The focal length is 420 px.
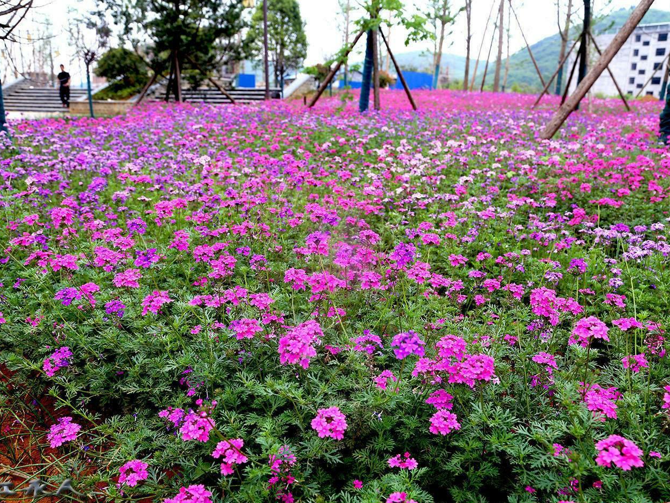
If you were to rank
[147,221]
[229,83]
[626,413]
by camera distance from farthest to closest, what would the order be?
1. [229,83]
2. [147,221]
3. [626,413]

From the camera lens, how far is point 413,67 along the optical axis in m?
57.4

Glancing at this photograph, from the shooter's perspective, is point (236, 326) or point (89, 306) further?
point (89, 306)

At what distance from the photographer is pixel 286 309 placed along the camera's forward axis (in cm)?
368

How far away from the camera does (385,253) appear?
4.82 m

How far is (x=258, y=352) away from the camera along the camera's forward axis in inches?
122

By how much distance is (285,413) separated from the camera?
268 cm

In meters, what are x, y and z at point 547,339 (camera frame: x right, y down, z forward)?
(1.54, 0.64, 3.14)

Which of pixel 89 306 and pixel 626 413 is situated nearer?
pixel 626 413

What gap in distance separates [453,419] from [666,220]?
474cm

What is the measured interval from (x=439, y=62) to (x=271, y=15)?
15627 mm

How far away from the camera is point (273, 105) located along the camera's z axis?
57.5 feet

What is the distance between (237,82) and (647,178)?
33.3 meters

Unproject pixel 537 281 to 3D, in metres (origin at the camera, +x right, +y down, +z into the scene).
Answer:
(2.09, 0.31, 4.44)

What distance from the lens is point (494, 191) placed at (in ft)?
20.4

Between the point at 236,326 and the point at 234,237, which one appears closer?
the point at 236,326

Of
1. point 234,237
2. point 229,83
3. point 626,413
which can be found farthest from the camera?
point 229,83

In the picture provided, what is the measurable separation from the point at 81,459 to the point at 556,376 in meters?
3.29

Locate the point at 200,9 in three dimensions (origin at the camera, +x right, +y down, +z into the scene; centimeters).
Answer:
(-682, -1227, 2109)

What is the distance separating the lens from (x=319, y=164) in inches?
309

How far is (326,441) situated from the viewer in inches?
98.3

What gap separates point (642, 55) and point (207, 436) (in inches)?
3970

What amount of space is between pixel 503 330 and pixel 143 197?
3.89 m
